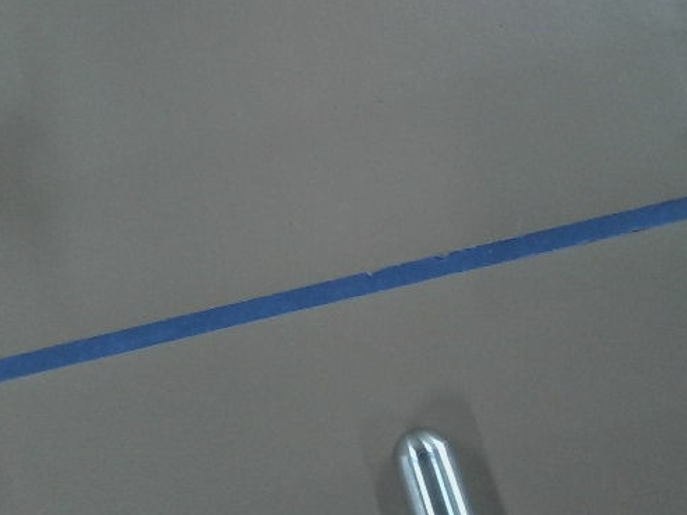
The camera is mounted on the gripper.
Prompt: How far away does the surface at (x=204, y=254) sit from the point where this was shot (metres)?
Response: around 0.292 metres

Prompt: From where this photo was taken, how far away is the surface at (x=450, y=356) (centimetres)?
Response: around 27.8 centimetres

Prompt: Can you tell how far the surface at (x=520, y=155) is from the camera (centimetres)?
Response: around 29.1 centimetres

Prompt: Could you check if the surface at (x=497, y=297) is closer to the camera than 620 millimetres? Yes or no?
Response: yes

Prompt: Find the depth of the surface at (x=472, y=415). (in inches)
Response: around 10.7 inches

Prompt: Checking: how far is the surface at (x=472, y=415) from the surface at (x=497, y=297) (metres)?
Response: around 0.051 metres

